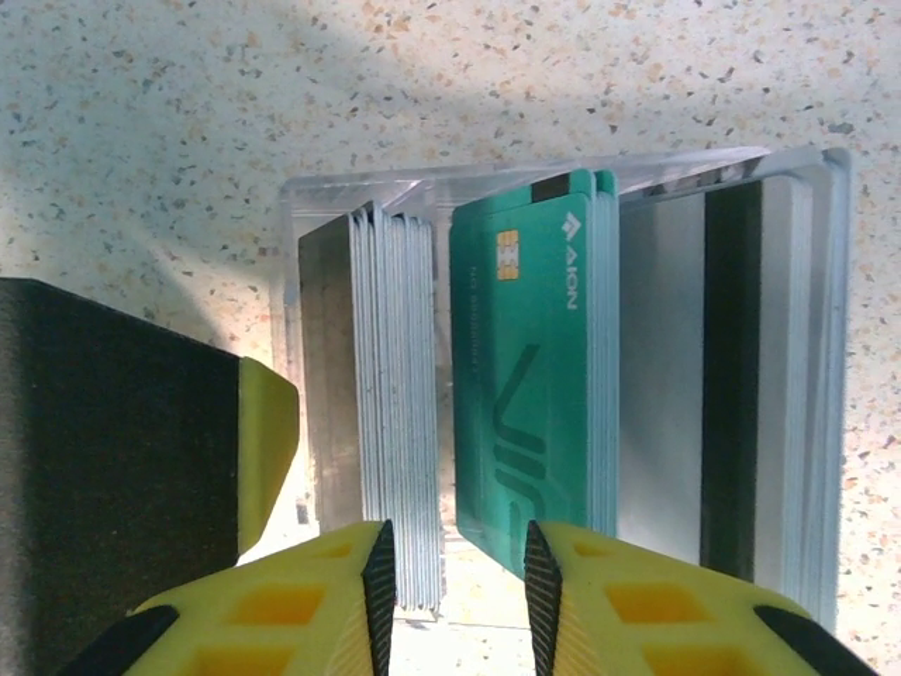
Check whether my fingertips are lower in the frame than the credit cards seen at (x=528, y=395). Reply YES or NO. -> YES.
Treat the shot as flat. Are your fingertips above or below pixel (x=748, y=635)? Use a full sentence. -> In the shot, the fingertips are above pixel (x=748, y=635).
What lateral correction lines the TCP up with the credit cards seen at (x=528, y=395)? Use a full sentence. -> The sideways correction needed to align the end effector with the credit cards seen at (x=528, y=395) is 1.5 cm to the right.
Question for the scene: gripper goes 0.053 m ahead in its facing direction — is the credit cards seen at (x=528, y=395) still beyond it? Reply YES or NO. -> NO
